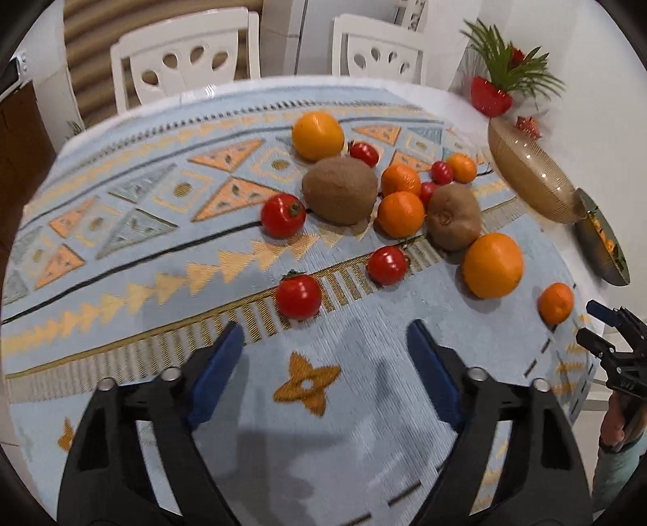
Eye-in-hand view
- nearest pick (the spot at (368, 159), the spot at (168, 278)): the spot at (168, 278)
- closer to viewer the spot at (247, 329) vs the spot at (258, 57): the spot at (247, 329)
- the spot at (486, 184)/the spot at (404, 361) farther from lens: the spot at (486, 184)
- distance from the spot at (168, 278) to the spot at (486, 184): 40 centimeters
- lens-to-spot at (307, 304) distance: 15 centimeters
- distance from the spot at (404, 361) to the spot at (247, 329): 11 centimeters
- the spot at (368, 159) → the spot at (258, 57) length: 49 centimeters
